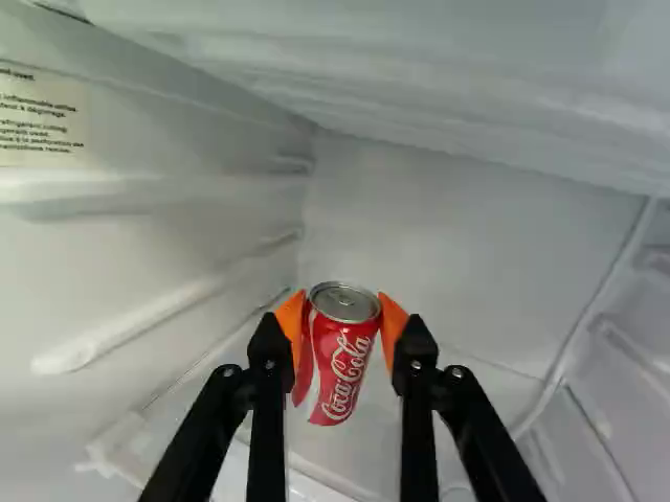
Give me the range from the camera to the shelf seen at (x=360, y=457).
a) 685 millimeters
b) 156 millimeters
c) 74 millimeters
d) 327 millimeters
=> d) 327 millimeters
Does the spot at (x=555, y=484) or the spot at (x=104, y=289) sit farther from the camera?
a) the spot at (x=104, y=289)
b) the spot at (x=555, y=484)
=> b) the spot at (x=555, y=484)
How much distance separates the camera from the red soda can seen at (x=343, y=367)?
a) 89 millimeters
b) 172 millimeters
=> b) 172 millimeters
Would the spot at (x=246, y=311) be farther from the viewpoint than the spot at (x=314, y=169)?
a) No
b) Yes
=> a) No
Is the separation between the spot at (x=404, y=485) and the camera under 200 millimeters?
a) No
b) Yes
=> b) Yes
